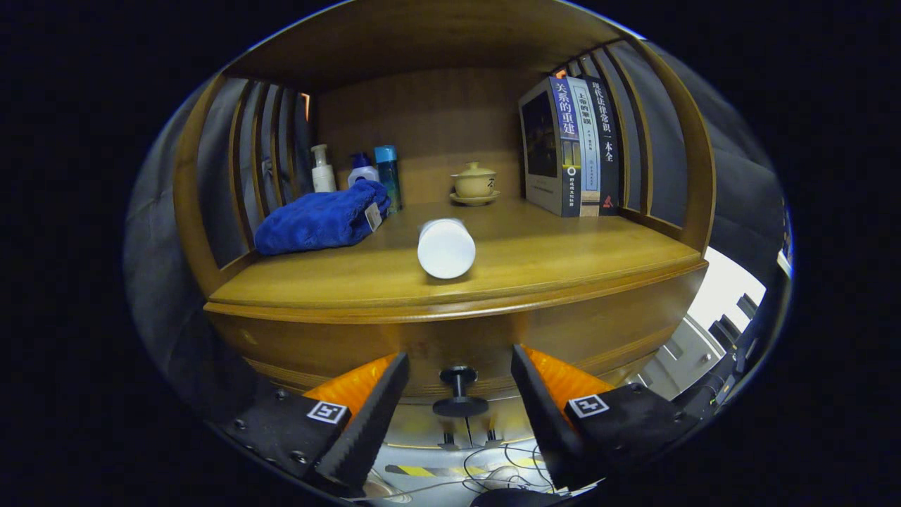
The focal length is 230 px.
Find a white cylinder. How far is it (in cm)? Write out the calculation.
Pixel: (445, 251)
Opposite edges: (417, 248), (474, 248)
Span in pixels = 474 − 417 = 57 px
True span ≈ 3.6 cm
Distance = focal length × true span ÷ span in pixels = 230 × 3.6 ÷ 57 = 14.5 cm
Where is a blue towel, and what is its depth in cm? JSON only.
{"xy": [320, 222], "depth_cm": 22.7}
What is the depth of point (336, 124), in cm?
36.0
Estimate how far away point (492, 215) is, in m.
0.32
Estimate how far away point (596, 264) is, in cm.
15.8
